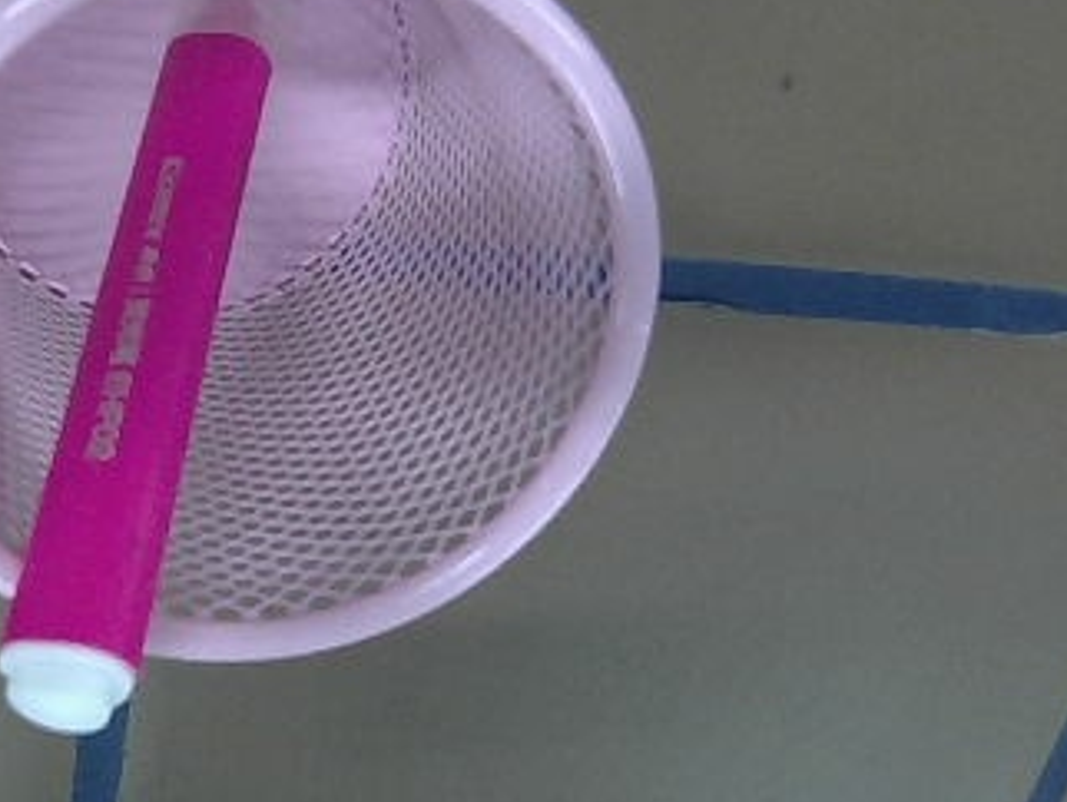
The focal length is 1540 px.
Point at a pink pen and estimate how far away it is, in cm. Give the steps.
Location: (91, 574)
Edge pixels: (80, 364), (195, 396)
Apparent size = √((195 - 80)² + (396 - 364)²) = 119 px
Real size ≈ 1.4 cm
Distance = focal length × real size / apparent size = 1540 × 1.4 / 119 = 18.1 cm
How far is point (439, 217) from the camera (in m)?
0.235
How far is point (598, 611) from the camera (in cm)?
32.7
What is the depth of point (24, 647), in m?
0.167
